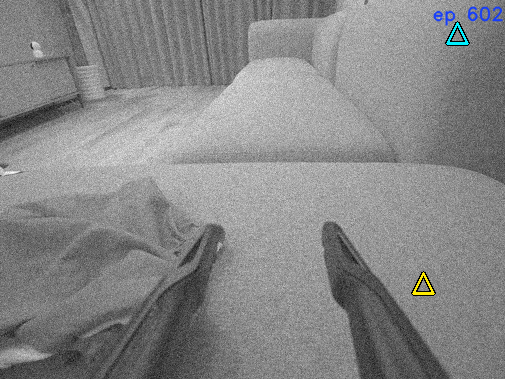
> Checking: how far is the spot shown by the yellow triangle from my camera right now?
20.6 centimetres
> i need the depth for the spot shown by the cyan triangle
44.4 centimetres
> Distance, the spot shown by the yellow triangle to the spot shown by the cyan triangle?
48.0 centimetres
